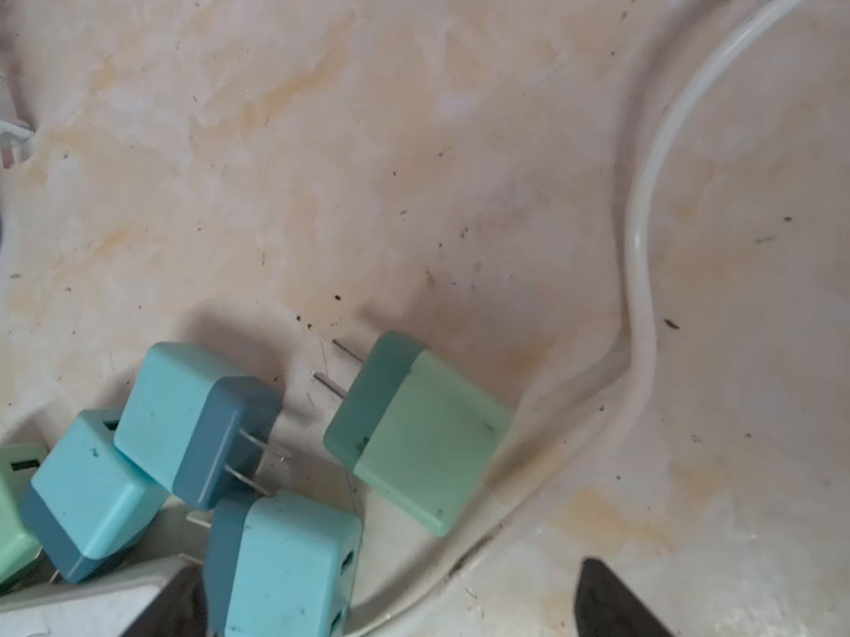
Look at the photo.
Counting the green plug located at [416, 432] and the teal plug located at [282, 585], how many lie further left in the image than the teal plug located at [282, 585]: none or one?

none

Someone told to hand over the right one of the teal plug located at [282, 585] and the green plug located at [416, 432], as seen in this photo, gives the teal plug located at [282, 585]. Was that wrong?

yes

With scissors working down from the picture's top, which of the green plug located at [416, 432] or the teal plug located at [282, 585] do they reach first?

the green plug

Reading the image line by line, starting at the top like a page of text, which of the green plug located at [416, 432] or the teal plug located at [282, 585] comes later?

the teal plug

